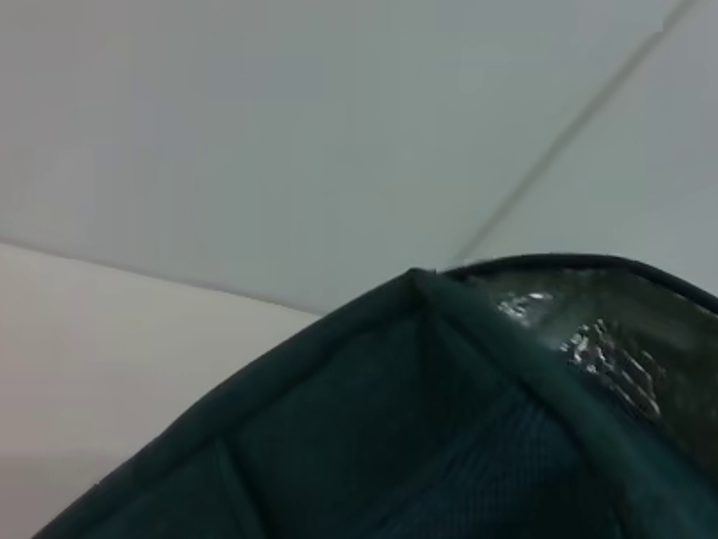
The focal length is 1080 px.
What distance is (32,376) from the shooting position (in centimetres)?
38.9

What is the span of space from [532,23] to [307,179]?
0.114 meters

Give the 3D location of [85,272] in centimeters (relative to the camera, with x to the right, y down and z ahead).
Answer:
(-11.1, 0.1, 45.0)

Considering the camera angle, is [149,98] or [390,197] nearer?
[149,98]

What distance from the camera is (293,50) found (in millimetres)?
407

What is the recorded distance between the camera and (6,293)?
1.350ft

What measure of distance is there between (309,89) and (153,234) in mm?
92

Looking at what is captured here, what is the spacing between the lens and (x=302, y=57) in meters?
0.411

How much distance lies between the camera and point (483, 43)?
0.433 m

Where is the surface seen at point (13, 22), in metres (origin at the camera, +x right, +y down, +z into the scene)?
(-0.114, -0.082, 0.365)

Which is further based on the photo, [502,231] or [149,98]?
[502,231]

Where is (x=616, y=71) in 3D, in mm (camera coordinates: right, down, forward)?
(113, -87, 468)

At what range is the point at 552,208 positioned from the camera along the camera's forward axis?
1.726 feet

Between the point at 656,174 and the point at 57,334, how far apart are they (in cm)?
29.5

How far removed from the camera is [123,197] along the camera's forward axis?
1.428 ft

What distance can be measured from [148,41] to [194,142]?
52 millimetres

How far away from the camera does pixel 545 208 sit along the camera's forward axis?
0.525 meters

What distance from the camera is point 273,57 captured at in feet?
1.334

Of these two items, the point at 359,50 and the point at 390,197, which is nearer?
the point at 359,50

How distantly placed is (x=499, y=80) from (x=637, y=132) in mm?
90

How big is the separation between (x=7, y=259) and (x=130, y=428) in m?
0.085
